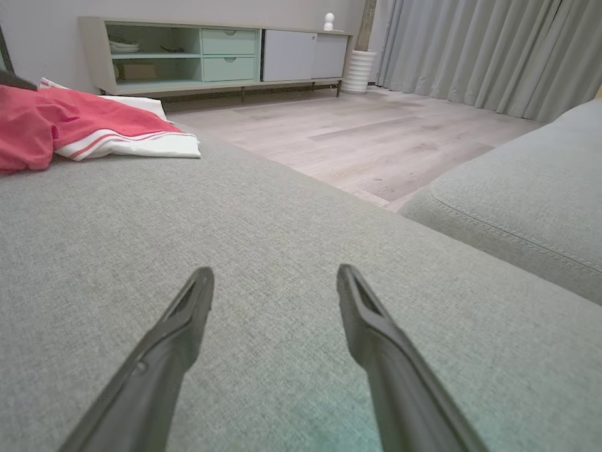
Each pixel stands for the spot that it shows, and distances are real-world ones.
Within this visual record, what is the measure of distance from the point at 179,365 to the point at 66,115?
325 millimetres

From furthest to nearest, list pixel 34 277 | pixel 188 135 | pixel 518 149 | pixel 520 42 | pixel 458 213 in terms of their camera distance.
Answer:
pixel 520 42, pixel 518 149, pixel 458 213, pixel 188 135, pixel 34 277

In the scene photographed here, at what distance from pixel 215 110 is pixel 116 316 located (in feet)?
7.416

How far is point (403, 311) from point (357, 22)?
372.7 centimetres

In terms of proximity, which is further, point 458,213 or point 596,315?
point 458,213

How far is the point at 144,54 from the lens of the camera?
1787 mm

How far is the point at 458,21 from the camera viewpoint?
3.159 meters

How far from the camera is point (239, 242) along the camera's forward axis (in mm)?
192

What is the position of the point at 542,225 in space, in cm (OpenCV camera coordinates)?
(26.3, 0.0, 35.7)

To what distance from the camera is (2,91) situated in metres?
0.265

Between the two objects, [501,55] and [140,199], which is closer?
[140,199]

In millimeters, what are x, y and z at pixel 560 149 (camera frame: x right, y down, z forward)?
(453, -134, 581)

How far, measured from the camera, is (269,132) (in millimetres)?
1833

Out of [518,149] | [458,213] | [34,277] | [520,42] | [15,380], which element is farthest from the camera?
[520,42]

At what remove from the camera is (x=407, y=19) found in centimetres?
343.4

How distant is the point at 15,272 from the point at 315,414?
0.557ft

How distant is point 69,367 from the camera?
107mm

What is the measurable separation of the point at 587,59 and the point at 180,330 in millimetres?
3678

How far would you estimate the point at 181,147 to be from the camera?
0.330 meters

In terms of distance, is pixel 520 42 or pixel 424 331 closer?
pixel 424 331

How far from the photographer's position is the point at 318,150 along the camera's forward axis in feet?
5.342

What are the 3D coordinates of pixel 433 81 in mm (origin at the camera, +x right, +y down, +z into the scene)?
(1373, -1496, 3457)
